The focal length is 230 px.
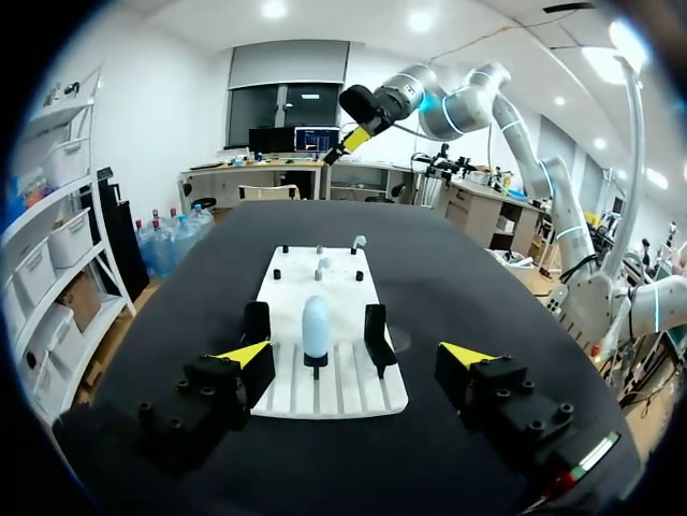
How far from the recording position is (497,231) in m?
1.834

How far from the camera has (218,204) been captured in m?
2.649

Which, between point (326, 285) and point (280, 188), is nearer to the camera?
point (326, 285)

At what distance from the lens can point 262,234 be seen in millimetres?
460

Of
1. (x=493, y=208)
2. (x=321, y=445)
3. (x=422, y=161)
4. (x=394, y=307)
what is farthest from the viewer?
(x=422, y=161)

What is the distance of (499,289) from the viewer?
351mm

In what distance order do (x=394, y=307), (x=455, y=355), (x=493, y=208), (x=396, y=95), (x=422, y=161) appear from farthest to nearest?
(x=422, y=161)
(x=493, y=208)
(x=396, y=95)
(x=394, y=307)
(x=455, y=355)

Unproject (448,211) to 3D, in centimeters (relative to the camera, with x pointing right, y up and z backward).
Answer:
(90.3, 49.4, -200.9)

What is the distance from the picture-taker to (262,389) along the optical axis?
9.4 cm

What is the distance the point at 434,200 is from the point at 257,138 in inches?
89.24

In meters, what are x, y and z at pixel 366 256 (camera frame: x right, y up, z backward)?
(0.022, 0.011, -0.415)

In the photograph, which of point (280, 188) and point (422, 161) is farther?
point (422, 161)

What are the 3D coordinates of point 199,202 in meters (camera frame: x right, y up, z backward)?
(-1.641, 0.633, -1.922)

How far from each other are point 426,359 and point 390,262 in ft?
0.686

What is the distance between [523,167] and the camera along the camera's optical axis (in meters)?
0.533

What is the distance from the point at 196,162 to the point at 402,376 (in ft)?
10.349

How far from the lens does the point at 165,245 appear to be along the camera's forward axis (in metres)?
1.249

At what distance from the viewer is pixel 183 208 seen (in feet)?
6.583

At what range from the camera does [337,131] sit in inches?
92.54

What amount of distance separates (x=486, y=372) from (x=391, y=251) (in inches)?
15.29

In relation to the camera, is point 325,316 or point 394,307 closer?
point 325,316

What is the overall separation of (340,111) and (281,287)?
2.922 meters

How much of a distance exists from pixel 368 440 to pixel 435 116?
563mm
